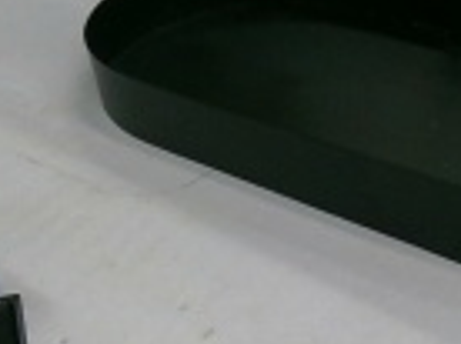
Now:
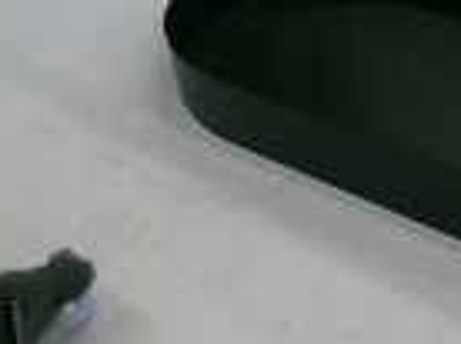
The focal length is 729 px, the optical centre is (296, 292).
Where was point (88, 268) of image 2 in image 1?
out of view
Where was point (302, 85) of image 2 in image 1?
[221, 92]
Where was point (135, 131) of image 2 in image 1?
[53, 134]
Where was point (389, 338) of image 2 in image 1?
[288, 316]
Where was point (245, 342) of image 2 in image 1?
[145, 321]
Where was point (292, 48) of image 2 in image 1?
[214, 60]
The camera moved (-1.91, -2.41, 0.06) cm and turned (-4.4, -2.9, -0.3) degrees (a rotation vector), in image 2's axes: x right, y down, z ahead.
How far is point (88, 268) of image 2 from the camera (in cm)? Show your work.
Match in image 1: out of view, so can't triangulate
Depth ≈ 21.4 cm
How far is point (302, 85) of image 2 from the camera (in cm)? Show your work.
Match in image 1: (221, 92)
Lens distortion: small
With the camera's turn undone = (221, 92) rotated by (4.4, 2.9, 0.3) degrees = (258, 31)
Shift in y = 31 − 85 = -54 px
Pixels from centre = 31 − 292 = -261 px
Depth = (focal length × move down − pixels from centre × move ahead) / shift = (729 × (-2.41) − (-261) × 0.06) / (-54) = (-1756.89 − (-15.66)) / (-54) = -1741.23 / (-54) = 32.2 cm
